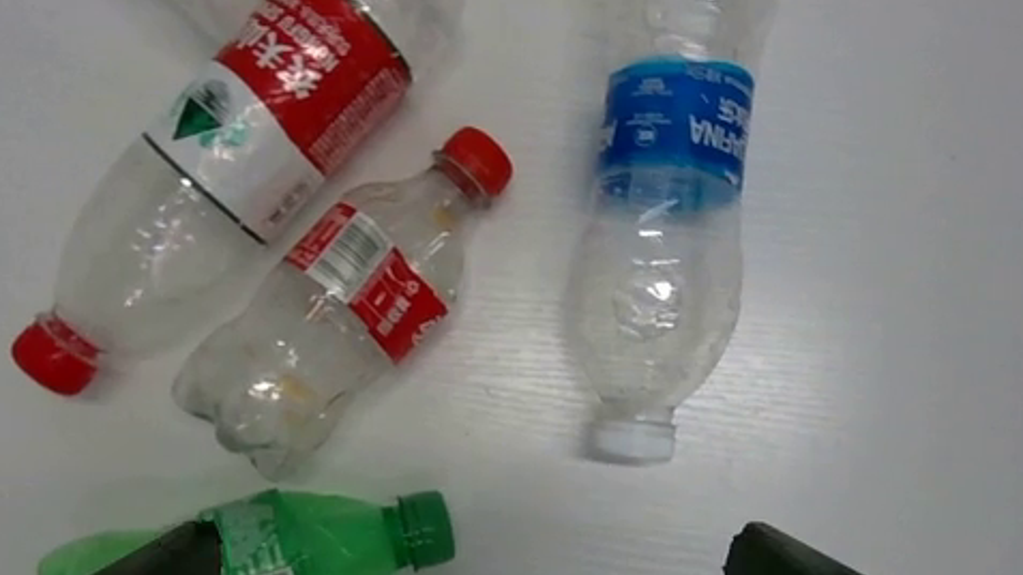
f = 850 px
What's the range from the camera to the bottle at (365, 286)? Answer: About 12.1 in from the camera.
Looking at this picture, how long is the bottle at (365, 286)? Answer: 6.1 in, roughly.
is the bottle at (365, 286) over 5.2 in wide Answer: no
